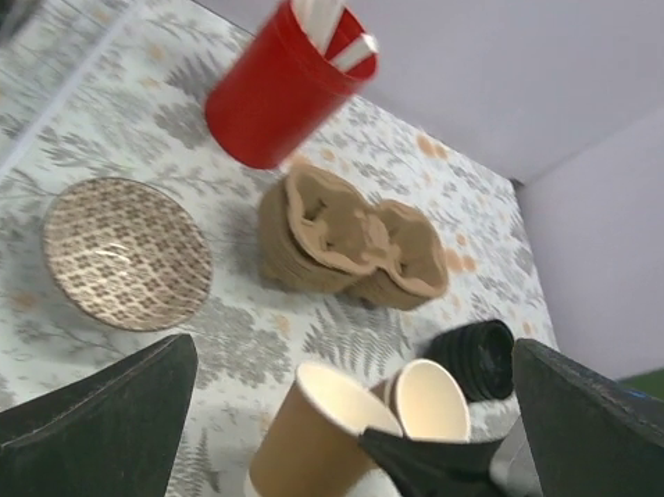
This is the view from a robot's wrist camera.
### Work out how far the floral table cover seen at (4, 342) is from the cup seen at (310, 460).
21.5cm.

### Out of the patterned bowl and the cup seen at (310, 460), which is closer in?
The cup.

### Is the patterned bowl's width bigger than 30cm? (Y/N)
N.

